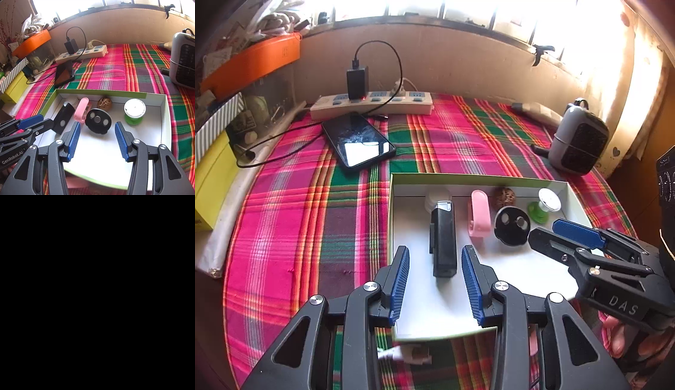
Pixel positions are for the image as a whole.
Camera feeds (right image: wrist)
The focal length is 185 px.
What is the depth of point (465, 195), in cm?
20.6
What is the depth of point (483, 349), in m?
0.12
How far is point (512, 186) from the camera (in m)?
0.21
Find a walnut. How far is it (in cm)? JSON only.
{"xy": [505, 195], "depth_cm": 19.4}
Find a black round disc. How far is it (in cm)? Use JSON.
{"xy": [512, 225], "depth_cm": 17.7}
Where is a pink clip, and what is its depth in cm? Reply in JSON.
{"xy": [479, 215], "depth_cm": 17.3}
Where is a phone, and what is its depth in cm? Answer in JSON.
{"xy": [358, 143], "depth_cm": 23.9}
